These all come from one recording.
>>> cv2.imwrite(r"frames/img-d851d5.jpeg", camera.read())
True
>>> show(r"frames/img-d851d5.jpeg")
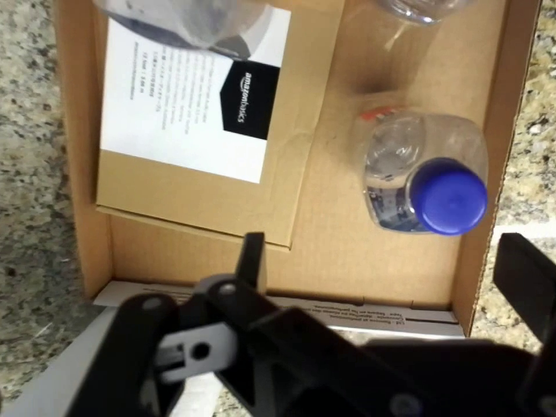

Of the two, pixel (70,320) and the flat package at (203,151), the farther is pixel (70,320).
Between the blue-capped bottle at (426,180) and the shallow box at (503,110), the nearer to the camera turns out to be the blue-capped bottle.
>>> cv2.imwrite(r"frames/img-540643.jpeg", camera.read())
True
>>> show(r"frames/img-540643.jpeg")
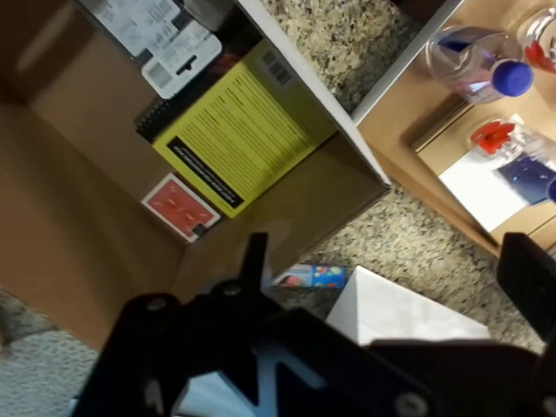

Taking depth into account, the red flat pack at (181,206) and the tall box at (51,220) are 165 mm apart.
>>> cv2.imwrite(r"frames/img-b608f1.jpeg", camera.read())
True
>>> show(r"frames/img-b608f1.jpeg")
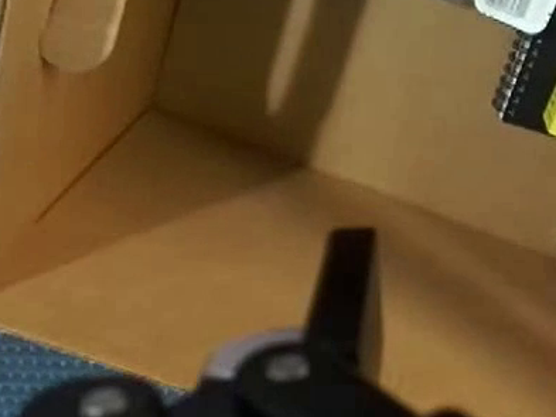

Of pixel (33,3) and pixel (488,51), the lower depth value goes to pixel (33,3).
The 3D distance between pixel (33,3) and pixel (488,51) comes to 292 mm.
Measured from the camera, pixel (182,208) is 603 mm away.
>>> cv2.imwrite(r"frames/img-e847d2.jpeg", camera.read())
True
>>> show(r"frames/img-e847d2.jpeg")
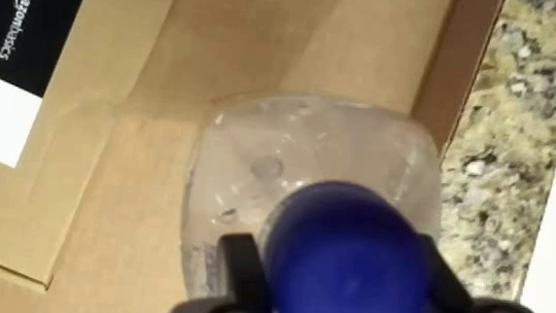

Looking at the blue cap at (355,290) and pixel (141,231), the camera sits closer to the blue cap at (355,290).
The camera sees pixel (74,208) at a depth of 357 mm.
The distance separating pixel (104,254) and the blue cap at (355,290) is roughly 255 mm.
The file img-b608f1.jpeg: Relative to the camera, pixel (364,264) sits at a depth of 149 mm.
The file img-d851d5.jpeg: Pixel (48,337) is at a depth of 448 mm.
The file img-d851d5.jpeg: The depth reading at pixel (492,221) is 331 mm.
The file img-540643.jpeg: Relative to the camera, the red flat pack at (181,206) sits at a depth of 596 mm.
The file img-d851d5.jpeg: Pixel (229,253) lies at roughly 395 mm from the camera.
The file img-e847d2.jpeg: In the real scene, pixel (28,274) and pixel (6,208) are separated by 35 mm, point to point.
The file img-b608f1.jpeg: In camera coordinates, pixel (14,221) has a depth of 502 mm.
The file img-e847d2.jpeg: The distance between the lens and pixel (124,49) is 347 mm.
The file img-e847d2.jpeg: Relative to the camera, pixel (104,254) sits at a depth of 380 mm.
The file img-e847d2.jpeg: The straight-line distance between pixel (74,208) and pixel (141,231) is 39 mm.
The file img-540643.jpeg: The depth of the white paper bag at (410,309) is 610 mm.
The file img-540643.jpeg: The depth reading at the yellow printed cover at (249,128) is 529 mm.
